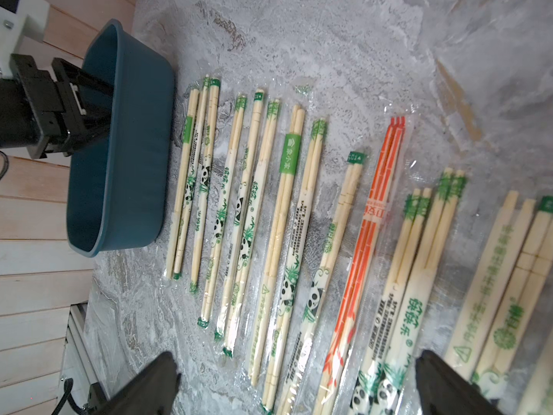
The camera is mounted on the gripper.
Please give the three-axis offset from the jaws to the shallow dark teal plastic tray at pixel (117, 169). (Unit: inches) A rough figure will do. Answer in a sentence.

Go 7 in to the left, 1 in up and 7 in forward.

